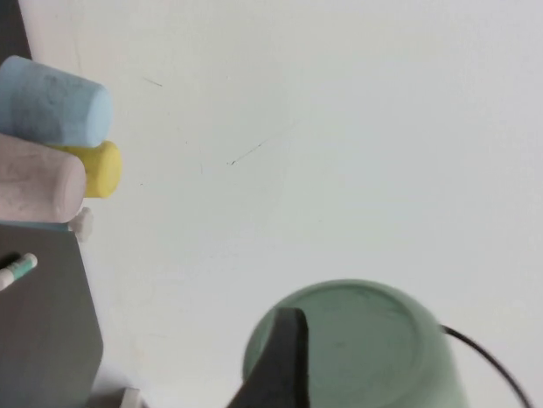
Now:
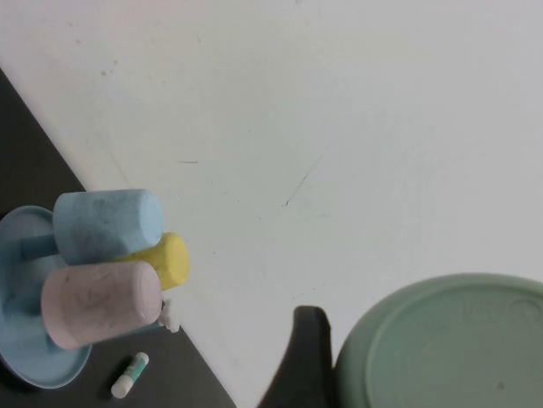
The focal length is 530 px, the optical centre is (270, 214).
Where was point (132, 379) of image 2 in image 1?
[13, 276]
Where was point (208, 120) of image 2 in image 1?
[191, 47]
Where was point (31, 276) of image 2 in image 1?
out of view
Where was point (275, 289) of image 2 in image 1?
[191, 241]
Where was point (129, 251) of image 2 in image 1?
[65, 142]
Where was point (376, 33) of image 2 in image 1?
[385, 31]
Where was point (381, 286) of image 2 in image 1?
[291, 274]
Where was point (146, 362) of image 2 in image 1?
[33, 264]
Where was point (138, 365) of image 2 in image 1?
[24, 265]
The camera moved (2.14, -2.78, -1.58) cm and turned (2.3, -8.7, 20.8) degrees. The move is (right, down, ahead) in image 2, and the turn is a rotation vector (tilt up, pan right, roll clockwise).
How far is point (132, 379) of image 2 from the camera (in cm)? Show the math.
Match in image 1: (13, 276)
Lens distortion: small
Without the rotation = (13, 276) rotated by (-2.3, 8.7, -20.8) degrees = (143, 363)
Parallax in y = 363 - 379 = -16 px
Pixels from centre = 363 - 214 = 149 px
Depth = (focal length · move down - pixels from centre · move ahead) / parallax = (530 · (-2.78) - 149 · (-1.58)) / (-16) = (-1473.4 - (-235.42)) / (-16) = -1237.98 / (-16) = 77.4 cm
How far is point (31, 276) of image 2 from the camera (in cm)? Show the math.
Match in image 1: out of view, so can't triangulate
Depth ≈ 60.9 cm
